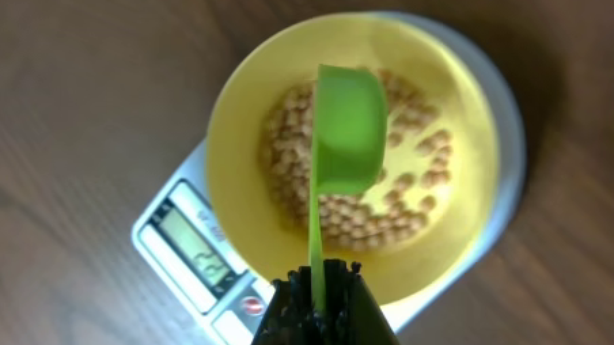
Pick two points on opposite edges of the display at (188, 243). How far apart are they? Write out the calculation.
Real size ≈ 5.2 cm
Endpoints: (164, 216), (220, 279)
Size in the image = √((220 - 164)² + (279 - 216)²) = 84 px
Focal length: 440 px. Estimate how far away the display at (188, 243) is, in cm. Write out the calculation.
Depth = focal length · real size / size in the image = 440 · 5.2 / 84 = 27.2 cm
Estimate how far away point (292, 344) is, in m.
0.070
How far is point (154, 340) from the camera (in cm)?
29.6
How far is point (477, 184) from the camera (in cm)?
17.7
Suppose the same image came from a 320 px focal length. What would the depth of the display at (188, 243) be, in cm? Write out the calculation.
Depth = focal length · real size / size in the image = 320 · 5.2 / 84 = 19.8 cm
